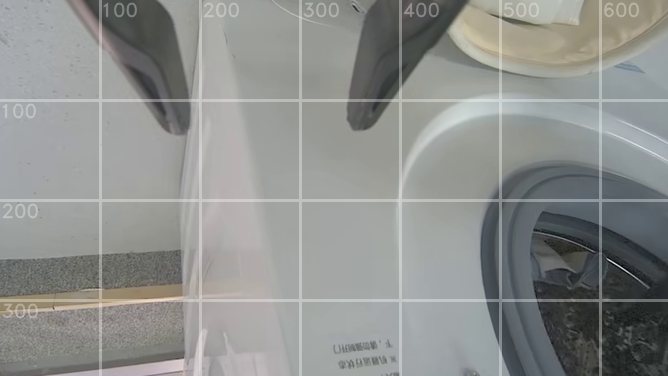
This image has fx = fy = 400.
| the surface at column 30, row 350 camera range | 837 millimetres. |
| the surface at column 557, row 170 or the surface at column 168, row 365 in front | The surface at column 557, row 170. |
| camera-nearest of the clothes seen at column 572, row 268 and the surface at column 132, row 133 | The clothes seen at column 572, row 268. |
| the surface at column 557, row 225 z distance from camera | 433 millimetres. |
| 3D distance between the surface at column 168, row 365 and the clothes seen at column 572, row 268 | 965 millimetres. |
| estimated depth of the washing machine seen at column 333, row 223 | 226 millimetres. |
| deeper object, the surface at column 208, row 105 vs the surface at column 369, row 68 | The surface at column 208, row 105. |
